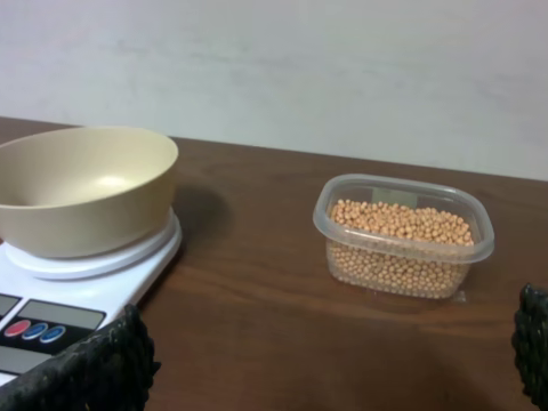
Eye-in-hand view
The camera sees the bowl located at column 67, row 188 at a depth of 37.7cm.
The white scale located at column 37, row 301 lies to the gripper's left.
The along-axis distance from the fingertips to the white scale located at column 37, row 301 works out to 15.6cm.
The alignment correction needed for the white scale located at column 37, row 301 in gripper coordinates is 22.4cm to the left and 11.8cm down.
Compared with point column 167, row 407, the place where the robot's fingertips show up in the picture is higher.
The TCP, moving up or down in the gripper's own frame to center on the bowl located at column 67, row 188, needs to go 7.2cm down.
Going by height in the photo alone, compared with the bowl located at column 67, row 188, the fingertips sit lower.
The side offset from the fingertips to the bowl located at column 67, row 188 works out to 26.3cm to the left.
